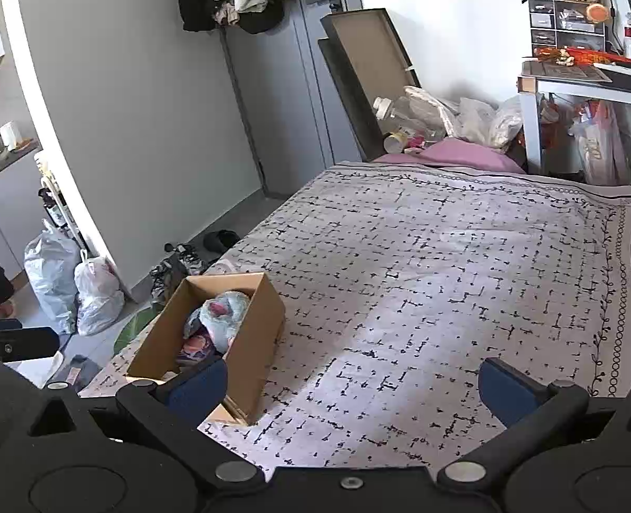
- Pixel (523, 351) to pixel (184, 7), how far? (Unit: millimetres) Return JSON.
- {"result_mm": 1689}
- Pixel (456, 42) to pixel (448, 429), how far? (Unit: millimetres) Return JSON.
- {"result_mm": 1229}
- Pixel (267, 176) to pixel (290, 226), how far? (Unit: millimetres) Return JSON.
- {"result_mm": 1306}
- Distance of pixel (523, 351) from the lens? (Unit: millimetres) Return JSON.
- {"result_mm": 427}
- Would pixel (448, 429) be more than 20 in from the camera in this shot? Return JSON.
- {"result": false}
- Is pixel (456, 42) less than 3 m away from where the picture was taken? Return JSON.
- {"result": true}
